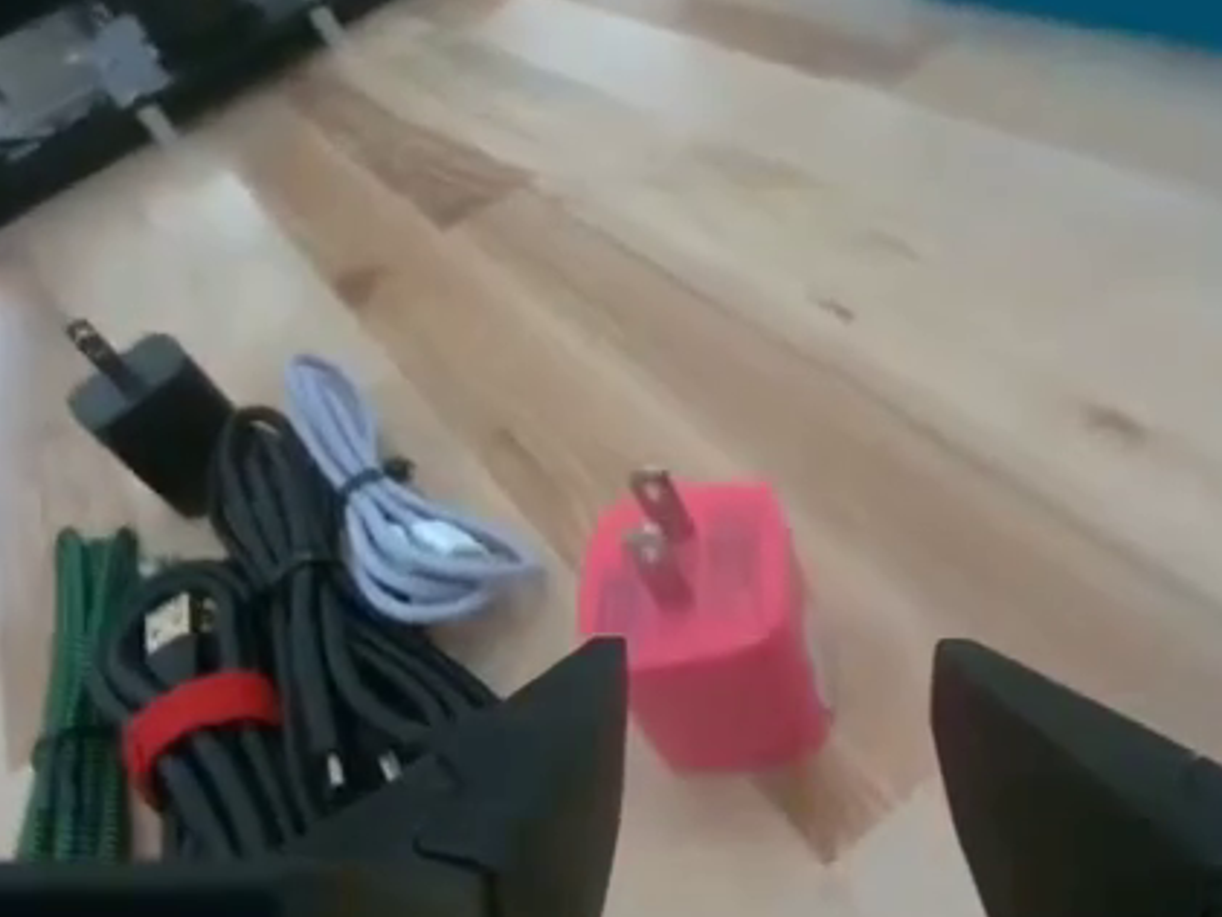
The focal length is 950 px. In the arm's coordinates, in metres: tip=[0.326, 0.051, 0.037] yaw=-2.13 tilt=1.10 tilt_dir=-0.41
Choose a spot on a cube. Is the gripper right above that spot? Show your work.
Cube: pixel (698, 628)
Going straight down, the gripper lands at: (864, 851)
Gap right in the picture ≈ -0.017 m
Gap up in the picture ≈ 0.022 m
Picture right, in the arm's axes = (cos(yaw), sin(yaw)) = (cos(-2.13), sin(-2.13)) = (-0.531, -0.848)
Picture up, in the arm's axes = (-sin(yaw), cos(yaw)) = (0.848, -0.531)
Move = gap right × picture right + gap up × picture up = -0.017 × (-0.531, -0.848) + 0.022 × (0.848, -0.531) = (0.028, 0.003) m
New position = tip + move = (0.326, 0.051) + (0.028, 0.003) = (0.354, 0.054) m
Length of the move = √(0.028² + 0.003²) = 0.028 m
Lined up (within 0.02 m)? 0.028 ≥ 0.02, so no
